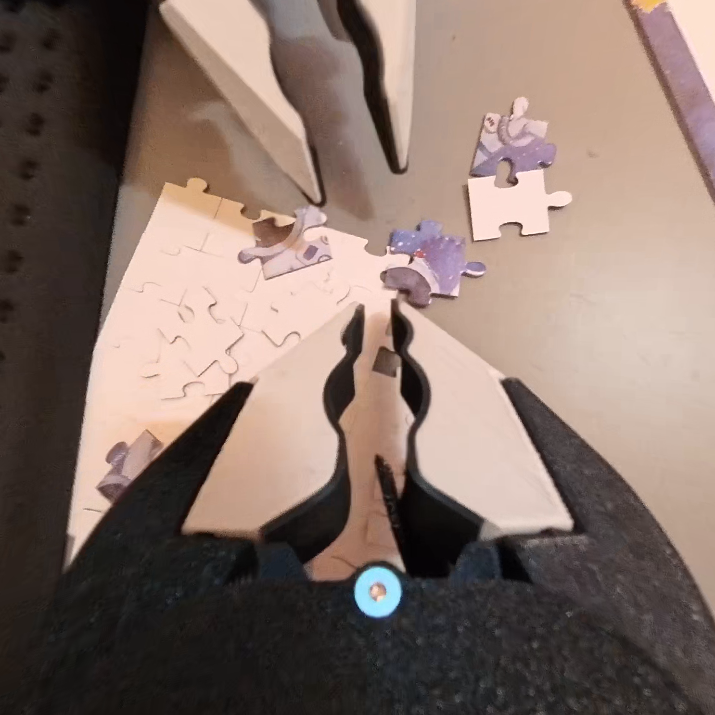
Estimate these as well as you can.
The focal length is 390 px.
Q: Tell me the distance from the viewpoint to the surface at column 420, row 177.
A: 6.7 inches
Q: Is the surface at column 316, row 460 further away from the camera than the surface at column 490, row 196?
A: no
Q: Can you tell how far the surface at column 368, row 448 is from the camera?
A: 6.4 inches
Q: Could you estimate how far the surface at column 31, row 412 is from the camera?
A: 6.8 inches
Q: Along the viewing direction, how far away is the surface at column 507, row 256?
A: 6.3 inches
